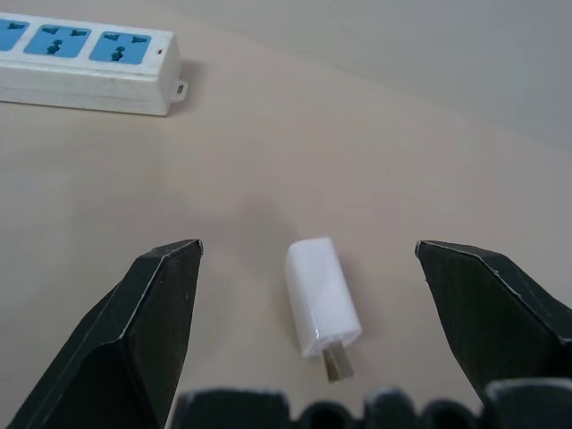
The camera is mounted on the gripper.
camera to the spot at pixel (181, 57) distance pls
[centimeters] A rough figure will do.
The depth is 29cm.
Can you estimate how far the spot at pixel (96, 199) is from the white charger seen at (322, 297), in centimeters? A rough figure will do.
Close to 14cm.
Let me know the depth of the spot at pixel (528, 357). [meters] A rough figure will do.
It's 0.06m away.
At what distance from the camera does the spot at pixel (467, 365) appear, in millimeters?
I'd say 79mm.
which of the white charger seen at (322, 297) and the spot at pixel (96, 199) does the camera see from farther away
The spot at pixel (96, 199) is farther.
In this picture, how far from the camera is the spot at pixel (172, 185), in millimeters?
It's 220mm away.
